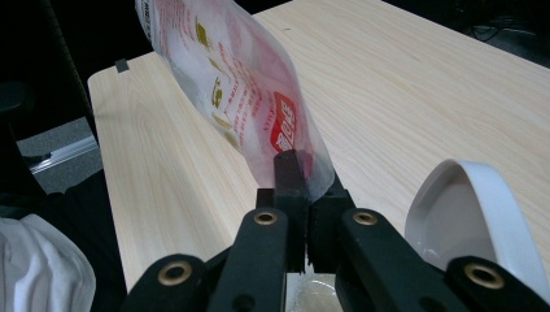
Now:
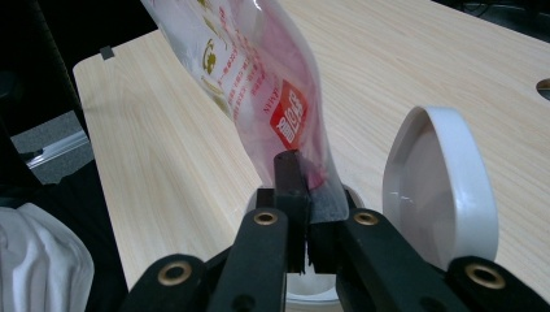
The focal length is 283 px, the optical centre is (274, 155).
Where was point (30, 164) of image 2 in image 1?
[37, 168]
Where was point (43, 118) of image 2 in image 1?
[53, 123]
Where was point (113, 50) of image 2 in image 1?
[128, 63]
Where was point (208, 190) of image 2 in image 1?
[216, 211]
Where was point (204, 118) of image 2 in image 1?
[215, 137]
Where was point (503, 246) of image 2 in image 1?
hidden
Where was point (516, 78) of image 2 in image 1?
[534, 111]
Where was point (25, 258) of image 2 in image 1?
[28, 272]
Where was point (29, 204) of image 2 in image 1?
[33, 216]
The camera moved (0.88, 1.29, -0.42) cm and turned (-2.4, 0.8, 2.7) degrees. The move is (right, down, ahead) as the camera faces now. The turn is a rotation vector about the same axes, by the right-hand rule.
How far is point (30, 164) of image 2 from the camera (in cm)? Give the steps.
Match in image 1: (37, 168)
Lens distortion: small
Corrected for the turn = (37, 168) rotated by (2.4, -0.8, -2.7) degrees = (31, 168)
Disparity in y = 168 - 164 = 4 px, too small to triangulate
Depth by eye ≈ 120.9 cm
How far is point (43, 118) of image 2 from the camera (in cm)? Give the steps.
Match in image 1: (53, 123)
Lens distortion: small
Corrected for the turn = (53, 123) rotated by (2.4, -0.8, -2.7) degrees = (44, 121)
Disparity in y = 121 - 118 = 3 px, too small to triangulate
Depth by eye ≈ 117.4 cm
